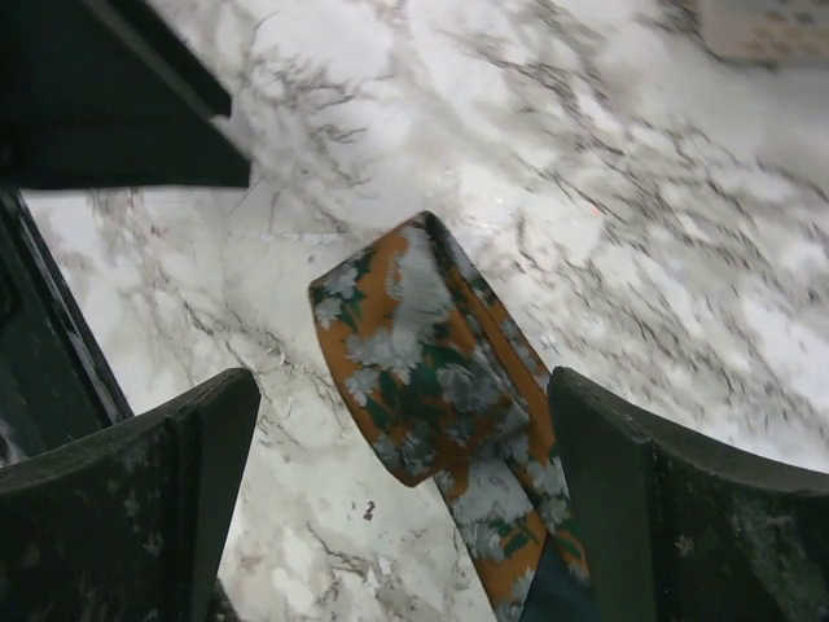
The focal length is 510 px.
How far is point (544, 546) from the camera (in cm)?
21.5
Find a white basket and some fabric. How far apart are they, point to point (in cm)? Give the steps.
White basket: pixel (741, 29), depth ≈ 20.5 cm
Fabric: pixel (438, 376), depth ≈ 19.3 cm
Offset in the image plane ≈ 18.7 cm
Depth offset = 20.5 − 19.3 = 1.2 cm
Straight-line distance = √(offset in the image plane² + depth offset²) = √(18.7² + 1.2²) = 18.7 cm
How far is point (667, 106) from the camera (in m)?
0.24
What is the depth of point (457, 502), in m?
0.23
